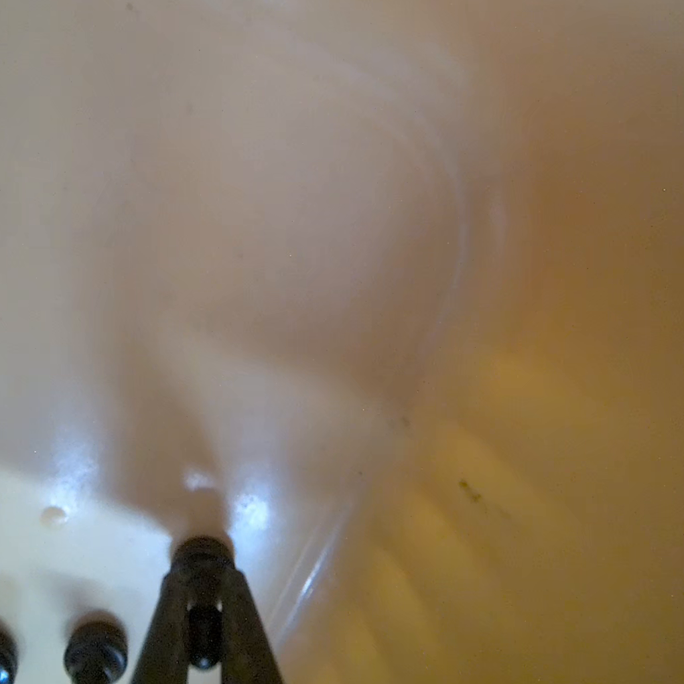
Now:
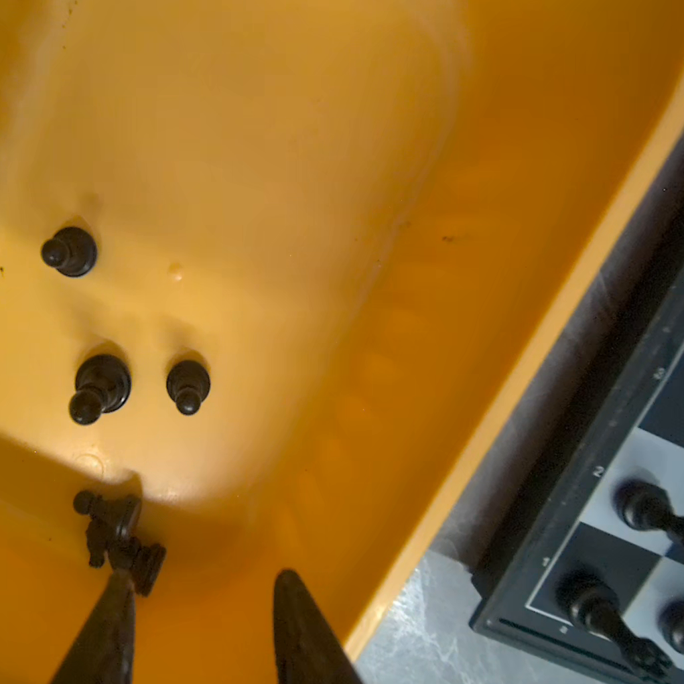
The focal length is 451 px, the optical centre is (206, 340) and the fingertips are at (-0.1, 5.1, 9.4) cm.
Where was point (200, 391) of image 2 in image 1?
[109, 667]
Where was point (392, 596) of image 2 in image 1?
out of view
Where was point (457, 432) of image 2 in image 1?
out of view
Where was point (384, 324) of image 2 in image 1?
[373, 576]
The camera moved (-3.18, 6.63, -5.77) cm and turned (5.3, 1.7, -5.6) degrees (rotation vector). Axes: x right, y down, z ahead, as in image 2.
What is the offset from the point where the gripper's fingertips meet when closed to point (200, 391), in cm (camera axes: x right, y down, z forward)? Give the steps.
Match in image 1: (109, 667)
Lens distortion: small
Corrected for the turn = (109, 667) rotated by (-5.3, -1.7, 5.6) degrees = (51, 725)
Shift in y = 725 - 391 = 334 px
Pixels from centre = 725 - 340 = 385 px
Depth = (focal length * move down - pixels from centre * move ahead) / shift = (451 * 6.63 - 385 * (-5.77)) / 334 = (2990.13 - (-2221.45)) / 334 = 5211.58 / 334 = 15.6 cm
Right of the camera ~ -0.2 cm
Down from the camera ~ 1.6 cm
From the fingertips = (right, down, depth) - fingertips = (-0.2, 1.6, 15.6) - (-0.1, 5.1, 9.4) = (-0.1, -3.5, 6.2) cm
Would the fingertips close on that exact spot? no
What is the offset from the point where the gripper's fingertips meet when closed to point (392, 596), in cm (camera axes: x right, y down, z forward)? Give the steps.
Match in image 1: out of view, so can't triangulate
Depth ~ 11.1 cm
Right of the camera ~ 4.6 cm
Down from the camera ~ 5.9 cm
From the fingertips = (right, down, depth) - fingertips = (4.6, 5.9, 11.1) - (-0.1, 5.1, 9.4) = (4.7, 0.8, 1.7) cm
Would the fingertips close on that exact spot? maybe
